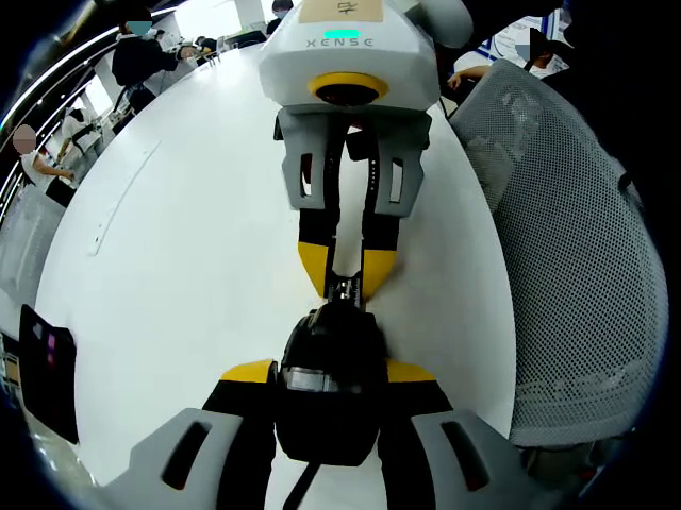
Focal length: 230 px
the tape measure seen at <331, 372> or the surface at <198, 406> nearer camera = the tape measure seen at <331, 372>
farther of the surface at <211, 301> and the surface at <445, 125> = the surface at <445, 125>
camera-to-surface at <223, 198> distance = 24cm
the surface at <306, 299> camera range = 18cm
the tape measure seen at <331, 372> → the surface at <223, 198> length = 24cm
the surface at <393, 292> distance from lens = 18cm
the surface at <396, 337> distance from lens = 16cm
